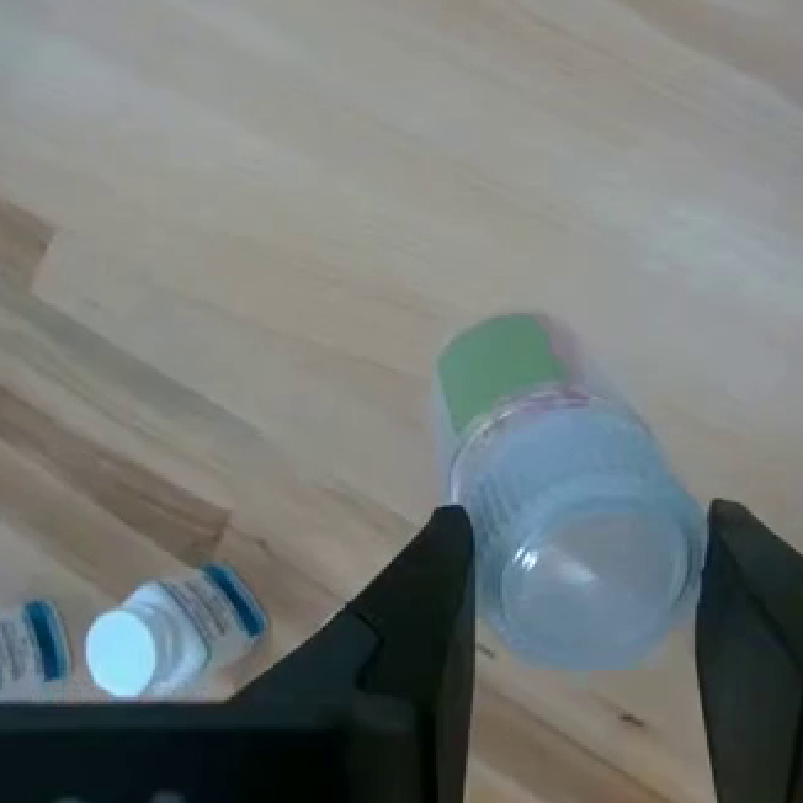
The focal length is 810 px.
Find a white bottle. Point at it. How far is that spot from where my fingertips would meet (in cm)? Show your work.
Where the fingertips would meet: at (561, 547), depth ≈ 10.9 cm
White bottle: at (188, 624), depth ≈ 37.2 cm
Ahead = object depth − fingertip depth = 37.2 − 10.9 = 26.3 cm
Right of the fingertips ≈ -14.8 cm
Down from the fingertips ≈ 8.1 cm
Straight-line distance = √(ahead² + right² + down²) = √(26.3² + (-14.8)² + 8.1²) = 31.2 cm
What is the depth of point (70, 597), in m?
0.466
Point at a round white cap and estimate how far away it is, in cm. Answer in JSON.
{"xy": [121, 641], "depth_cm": 35.5}
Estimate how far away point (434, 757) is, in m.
0.068
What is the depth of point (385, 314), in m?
0.253
